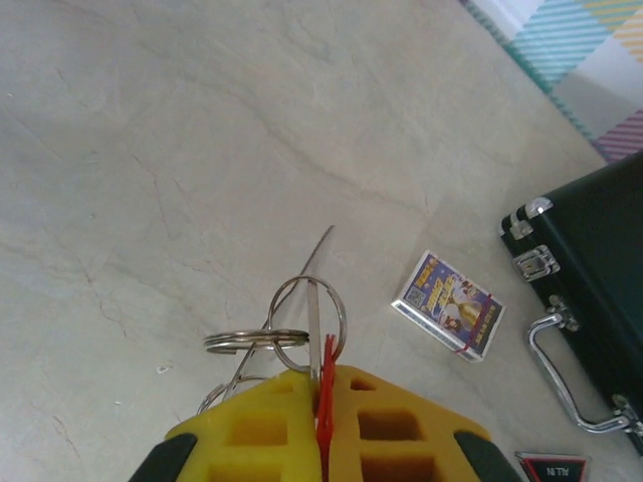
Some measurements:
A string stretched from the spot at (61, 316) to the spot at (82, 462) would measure 101 millimeters.
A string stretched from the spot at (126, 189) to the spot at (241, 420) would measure 312 millimeters.
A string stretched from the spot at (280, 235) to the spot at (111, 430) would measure 192 millimeters.
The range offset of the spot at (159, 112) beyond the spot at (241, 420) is 297 millimeters.
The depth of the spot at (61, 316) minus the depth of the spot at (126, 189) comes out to -46 millimeters.
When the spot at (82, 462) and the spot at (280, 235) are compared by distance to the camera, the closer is the spot at (82, 462).
